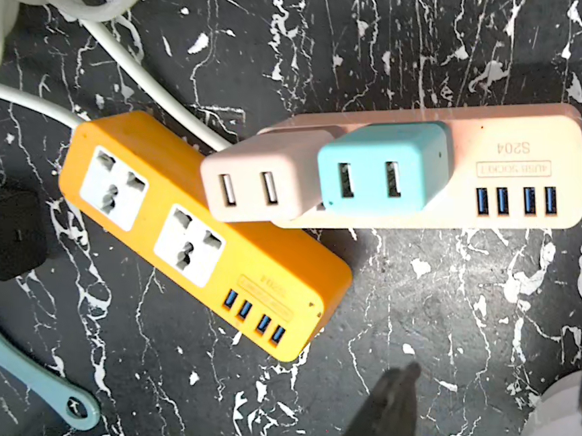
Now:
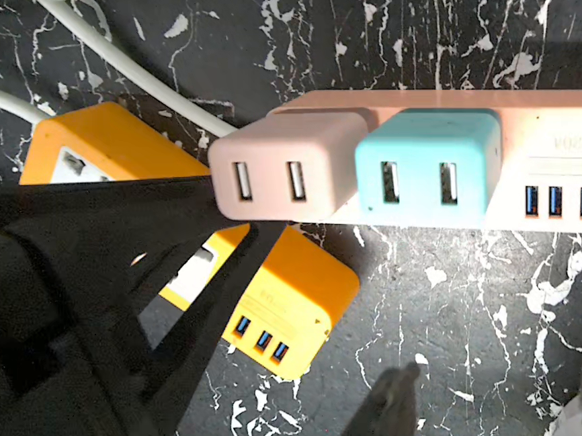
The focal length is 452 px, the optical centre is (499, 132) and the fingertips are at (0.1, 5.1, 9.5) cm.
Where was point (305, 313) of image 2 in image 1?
[300, 297]
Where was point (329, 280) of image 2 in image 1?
[323, 267]
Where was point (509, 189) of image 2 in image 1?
[461, 191]
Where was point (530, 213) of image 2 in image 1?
[482, 212]
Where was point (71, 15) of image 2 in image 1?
[109, 37]
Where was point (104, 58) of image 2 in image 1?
[132, 76]
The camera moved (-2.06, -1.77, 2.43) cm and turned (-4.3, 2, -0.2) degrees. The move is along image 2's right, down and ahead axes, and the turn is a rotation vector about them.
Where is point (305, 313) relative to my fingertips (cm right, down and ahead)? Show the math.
Match in image 1: (300, 297)
Lens distortion: small
Corrected for the turn = (300, 297) rotated by (4.3, -2, 0.2) degrees = (285, 261)
Disparity in y = 261 - 313 = -52 px
Pixels from centre = 261 - 132 = 129 px
Depth = (focal length * move down - pixels from centre * move ahead) / disparity = (452 * (-1.77) - 129 * 2.43) / (-52) = (-800.04 - 313.47) / (-52) = -1113.51 / (-52) = 21.4 cm
Right of the camera ~ -9.1 cm
Down from the camera ~ 7.9 cm
Offset = (right, down, depth) - fingertips = (-9.1, 7.9, 21.4) - (0.1, 5.1, 9.5) = (-9.2, 2.8, 11.9) cm
Between the fingers? no
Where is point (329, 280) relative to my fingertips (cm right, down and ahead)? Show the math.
Match in image 1: (323, 267)
Lens distortion: small
Corrected for the turn = (323, 267) rotated by (4.3, -2, 0.2) degrees = (308, 232)
Disparity in y = 232 - 280 = -48 px
Pixels from centre = 232 - 132 = 100 px
Depth = (focal length * move down - pixels from centre * move ahead) / disparity = (452 * (-1.77) - 100 * 2.43) / (-48) = (-800.04 - 243) / (-48) = -1043.04 / (-48) = 21.7 cm
Right of the camera ~ -8.2 cm
Down from the camera ~ 6.6 cm
Offset = (right, down, depth) - fingertips = (-8.2, 6.6, 21.7) - (0.1, 5.1, 9.5) = (-8.3, 1.5, 12.2) cm
Between the fingers? no
